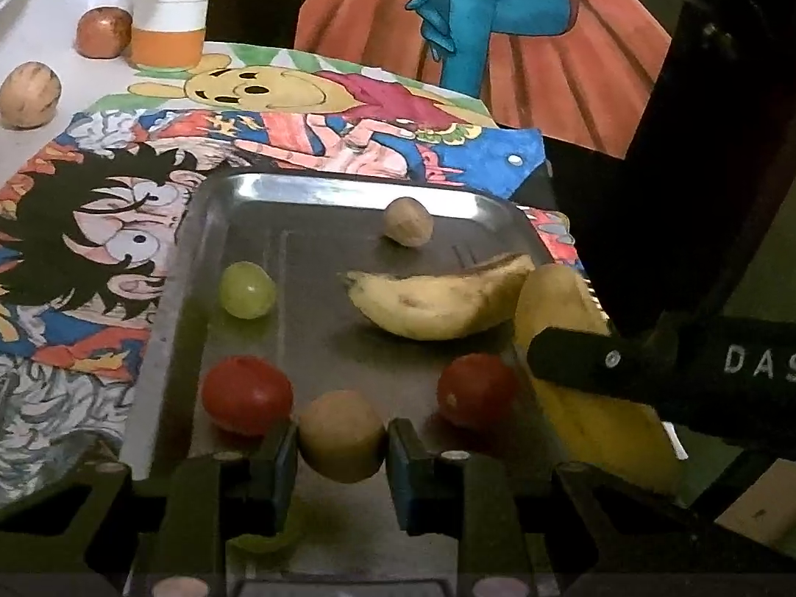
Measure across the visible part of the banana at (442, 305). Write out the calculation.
True span ≈ 2.8 cm
Opposite edges: (439, 275), (447, 339)
Span in pixels = √((447 − 439)² + (339 − 275)²) = 64 px
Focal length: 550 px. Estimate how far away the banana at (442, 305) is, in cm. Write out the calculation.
Distance from the camera = focal length × true span / span in pixels = 550 × 2.8 / 64 = 24.1 cm
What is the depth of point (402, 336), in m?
0.250
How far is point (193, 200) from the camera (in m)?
0.296
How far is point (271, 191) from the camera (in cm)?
32.9
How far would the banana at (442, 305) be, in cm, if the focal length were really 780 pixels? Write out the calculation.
Distance from the camera = focal length × true span / span in pixels = 780 × 2.8 / 64 = 34.1 cm
